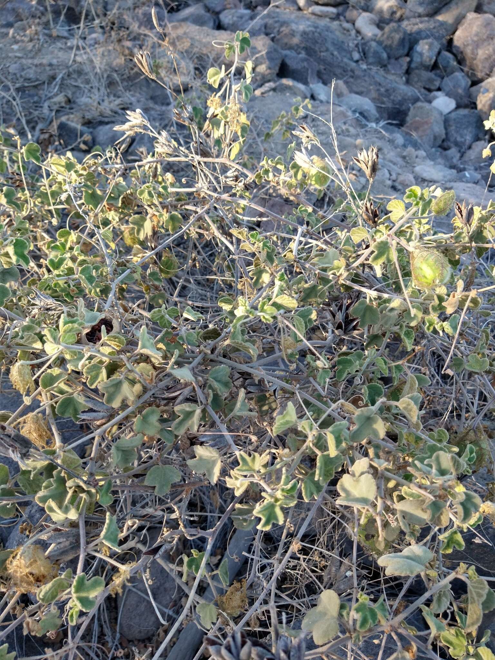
Say which is nearer to the lens: the rock at (203,49) or point (263,262).
Point (263,262).
How far is point (263,262) to the rock at (203,49)?
106 cm.
I need the actual distance from the dark rock at (338,60) to point (126,450), not the on-screen one.
146 cm.
Camera-wise, point (343,19) or point (126,450), which is closer?
Point (126,450).
Depth to the dark rock at (338,60), please.
203 cm.
Looking at this photo, what's the depth of point (462,104)?
203 cm.
What's the straight distance from point (462,104) over to point (343,19)?
49 cm.
